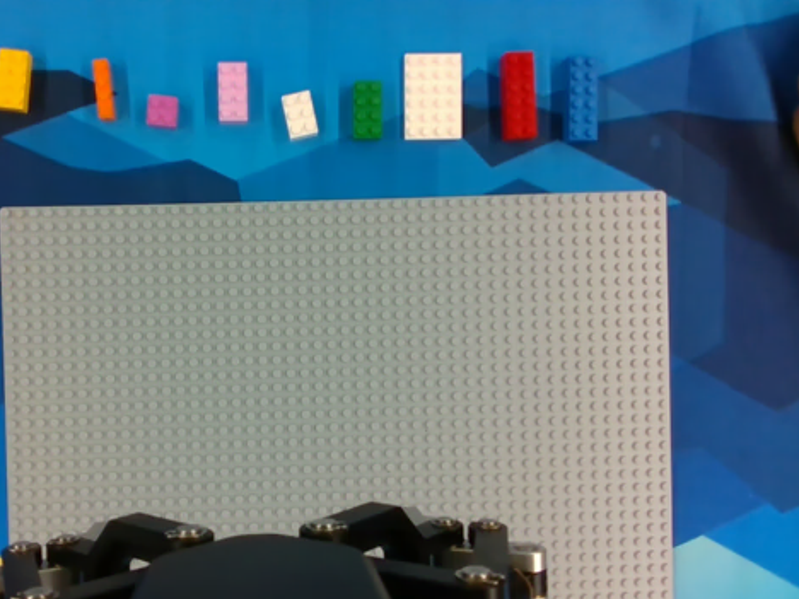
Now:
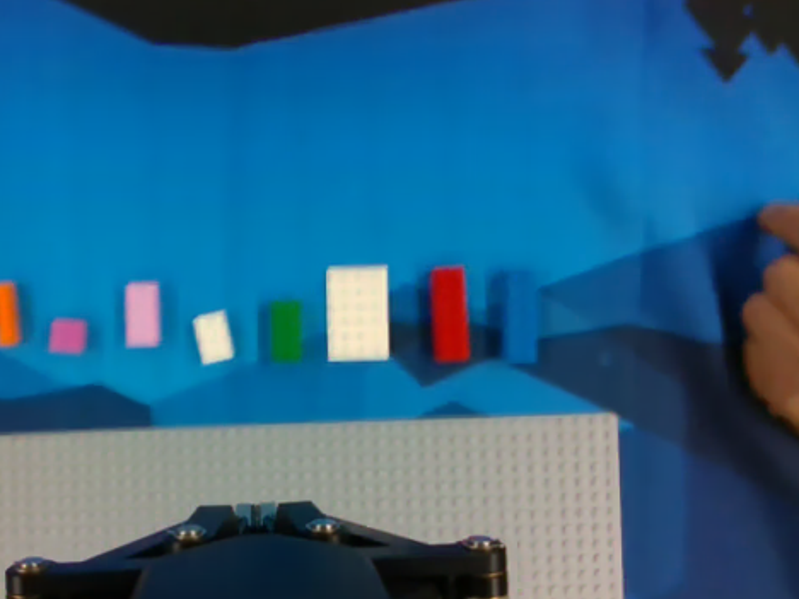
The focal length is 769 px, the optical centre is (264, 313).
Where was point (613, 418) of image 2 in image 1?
[663, 196]
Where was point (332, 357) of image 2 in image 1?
[408, 136]
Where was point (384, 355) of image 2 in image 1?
[457, 135]
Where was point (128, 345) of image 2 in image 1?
[220, 122]
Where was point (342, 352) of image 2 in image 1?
[418, 131]
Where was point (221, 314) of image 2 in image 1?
[305, 94]
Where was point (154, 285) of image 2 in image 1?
[243, 65]
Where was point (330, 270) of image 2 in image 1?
[407, 54]
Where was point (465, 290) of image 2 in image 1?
[533, 74]
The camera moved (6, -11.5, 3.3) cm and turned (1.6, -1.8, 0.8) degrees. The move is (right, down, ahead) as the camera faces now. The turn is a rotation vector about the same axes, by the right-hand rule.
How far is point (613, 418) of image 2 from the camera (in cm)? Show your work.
Match in image 1: (663, 196)
Lens distortion: small
Without the rotation = (663, 196) rotated by (-1.6, 1.8, -0.8) degrees = (691, 210)
Parallax in y = 210 - 418 = -208 px
Pixels from centre = 210 - 313 = -103 px
Depth = (focal length * move down - pixels from centre * move ahead) / parallax = (769 * (-11.5) - (-103) * 3.3) / (-208) = (-8843.5 - (-339.9)) / (-208) = -8503.6 / (-208) = 40.9 cm
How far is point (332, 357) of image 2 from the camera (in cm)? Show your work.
Match in image 1: (408, 136)
Lens distortion: small
Without the rotation = (408, 136) rotated by (-1.6, 1.8, -0.8) degrees = (430, 155)
Parallax in y = 155 - 357 = -202 px
Pixels from centre = 155 - 313 = -158 px
Depth = (focal length * move down - pixels from centre * move ahead) / parallax = (769 * (-11.5) - (-158) * 3.3) / (-202) = (-8843.5 - (-521.4)) / (-202) = -8322.1 / (-202) = 41.2 cm
